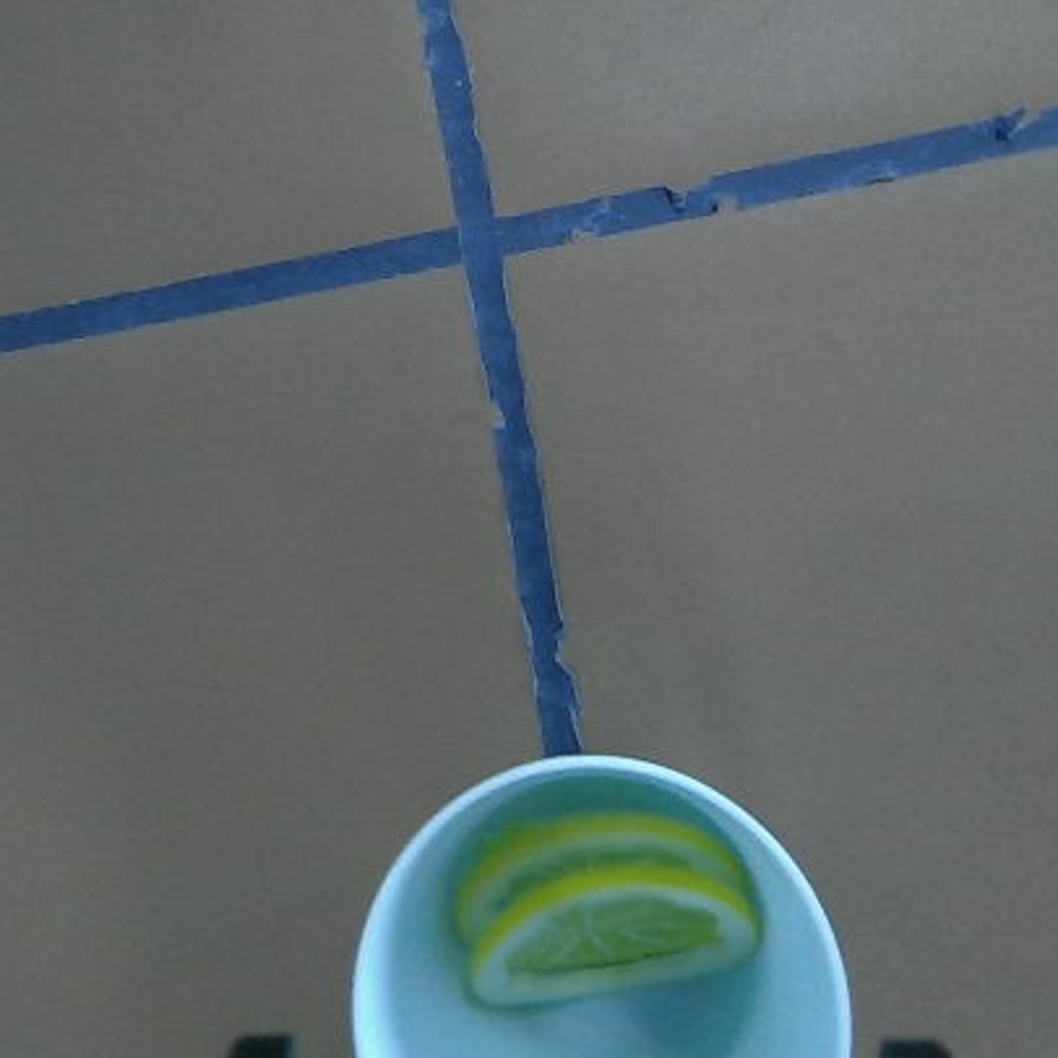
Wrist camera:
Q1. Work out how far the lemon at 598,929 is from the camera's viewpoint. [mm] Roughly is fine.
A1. Close to 254 mm.

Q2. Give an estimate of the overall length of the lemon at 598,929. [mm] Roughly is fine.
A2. That's around 60 mm.

